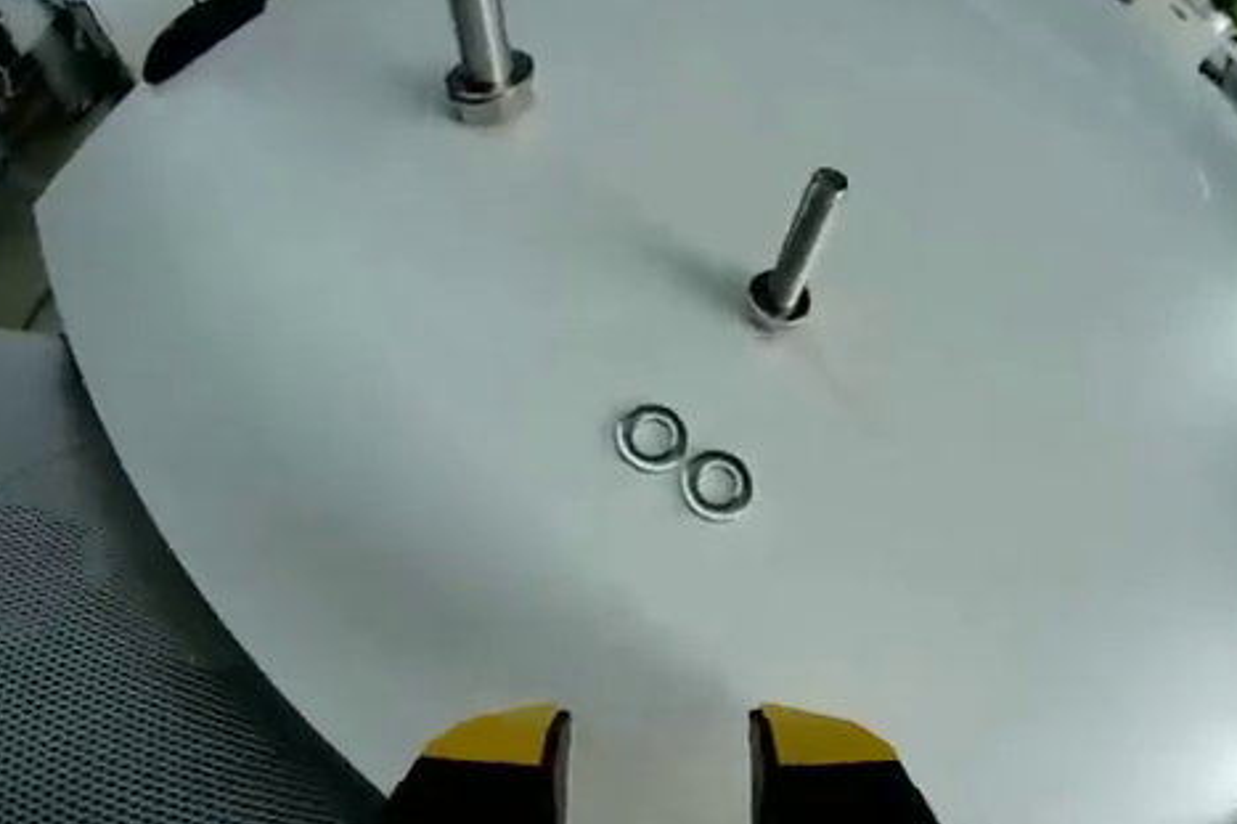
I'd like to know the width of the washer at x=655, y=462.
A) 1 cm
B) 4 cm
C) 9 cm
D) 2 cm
D) 2 cm

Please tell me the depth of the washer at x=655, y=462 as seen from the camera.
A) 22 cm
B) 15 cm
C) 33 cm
B) 15 cm

